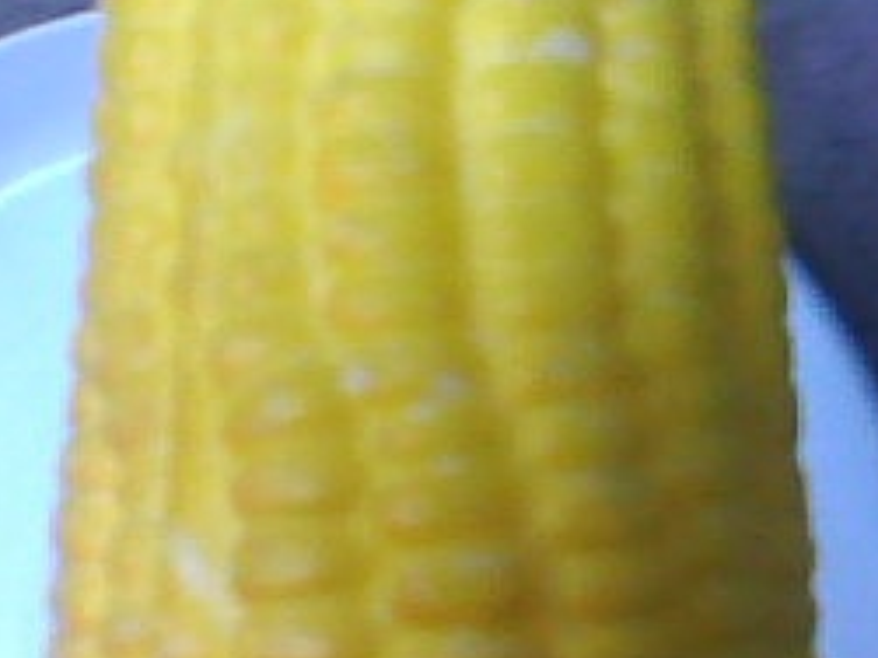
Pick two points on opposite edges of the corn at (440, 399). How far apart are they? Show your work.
Actual size ≈ 3.9 cm
Endpoints: (78, 399), (795, 399)
Size in pixels = 795 − 78 = 717 px
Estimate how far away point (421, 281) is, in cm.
8.4
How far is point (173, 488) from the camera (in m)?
0.09
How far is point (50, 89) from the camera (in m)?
0.25
